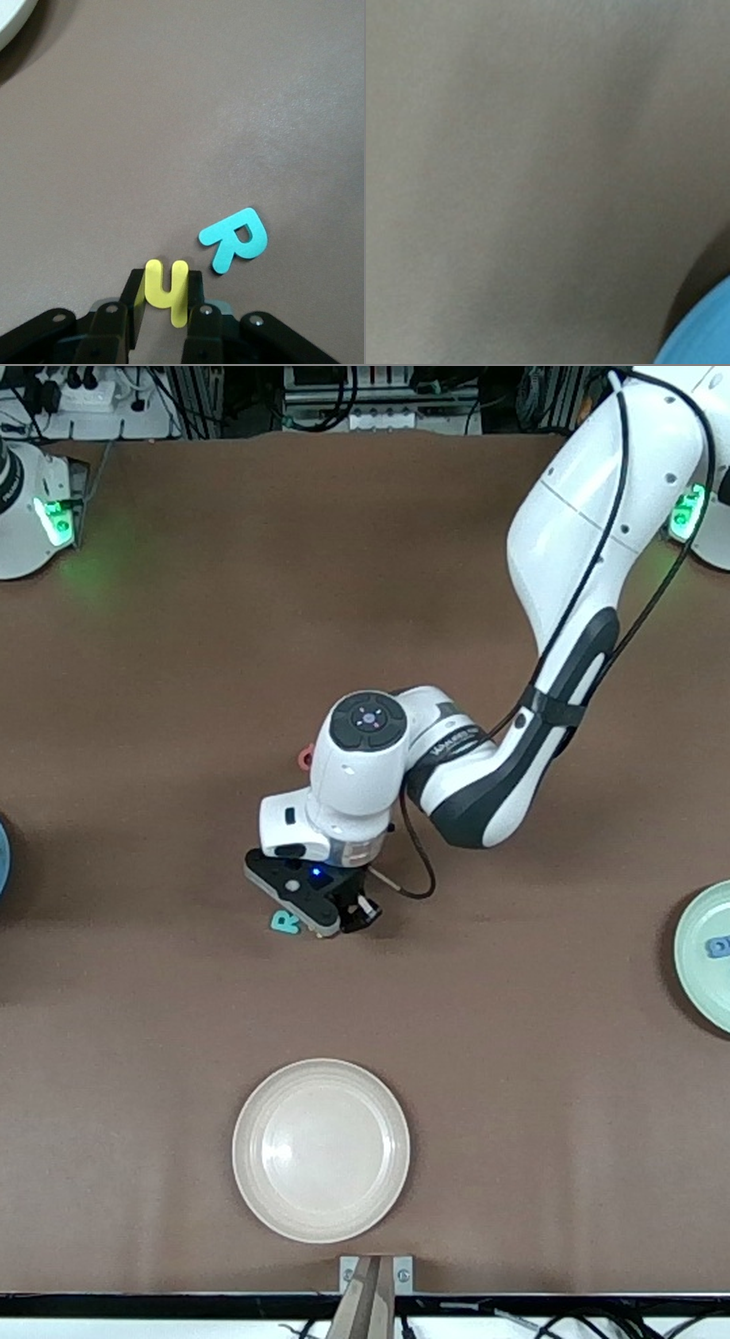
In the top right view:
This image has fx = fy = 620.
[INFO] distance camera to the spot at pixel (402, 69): 23 centimeters
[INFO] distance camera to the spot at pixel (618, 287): 24 centimeters
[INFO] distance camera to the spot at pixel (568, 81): 23 centimeters
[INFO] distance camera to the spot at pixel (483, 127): 23 centimeters
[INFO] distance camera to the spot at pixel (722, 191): 23 centimeters
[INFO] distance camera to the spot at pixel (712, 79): 22 centimeters
